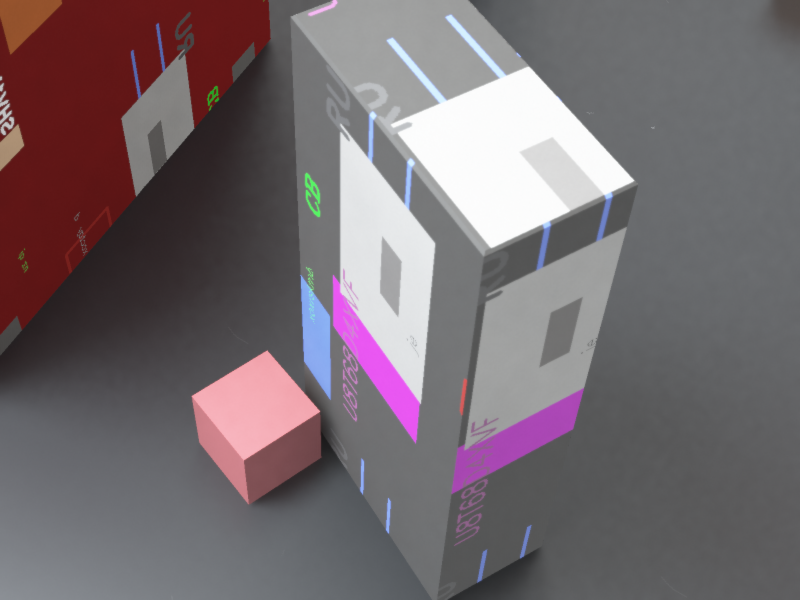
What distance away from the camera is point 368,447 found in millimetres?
421

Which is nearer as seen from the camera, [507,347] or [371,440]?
[507,347]

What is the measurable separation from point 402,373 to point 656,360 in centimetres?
15.5

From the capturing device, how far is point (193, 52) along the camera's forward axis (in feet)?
1.700

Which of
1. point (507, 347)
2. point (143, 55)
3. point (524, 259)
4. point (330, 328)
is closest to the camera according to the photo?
point (524, 259)

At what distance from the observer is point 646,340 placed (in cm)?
49.2

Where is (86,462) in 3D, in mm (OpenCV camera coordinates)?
(-105, 54, 455)

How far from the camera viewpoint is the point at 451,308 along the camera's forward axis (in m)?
0.312

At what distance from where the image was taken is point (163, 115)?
51.7 cm

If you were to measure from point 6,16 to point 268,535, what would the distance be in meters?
0.181

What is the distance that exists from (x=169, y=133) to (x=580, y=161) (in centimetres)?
26.3

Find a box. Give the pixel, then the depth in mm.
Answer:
(447, 273), 306 mm

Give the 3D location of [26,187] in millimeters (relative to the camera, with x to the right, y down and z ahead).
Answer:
(-124, -37, 449)

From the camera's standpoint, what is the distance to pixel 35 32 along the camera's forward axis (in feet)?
1.372

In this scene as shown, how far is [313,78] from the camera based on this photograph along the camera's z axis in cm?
32.9

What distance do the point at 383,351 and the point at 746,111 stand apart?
26.1 centimetres

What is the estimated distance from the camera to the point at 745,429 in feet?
1.546

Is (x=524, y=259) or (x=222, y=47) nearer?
(x=524, y=259)
